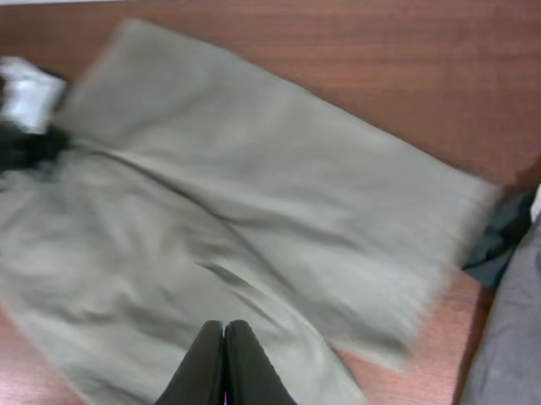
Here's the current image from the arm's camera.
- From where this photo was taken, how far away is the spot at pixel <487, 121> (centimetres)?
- 50.8 centimetres
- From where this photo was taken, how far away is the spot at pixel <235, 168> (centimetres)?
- 51.7 centimetres
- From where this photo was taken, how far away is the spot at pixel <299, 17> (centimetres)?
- 56.3 centimetres
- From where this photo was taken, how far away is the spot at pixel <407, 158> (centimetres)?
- 50.4 centimetres
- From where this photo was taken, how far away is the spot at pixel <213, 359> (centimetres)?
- 7.1 centimetres
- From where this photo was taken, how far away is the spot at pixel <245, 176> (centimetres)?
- 51.4 centimetres
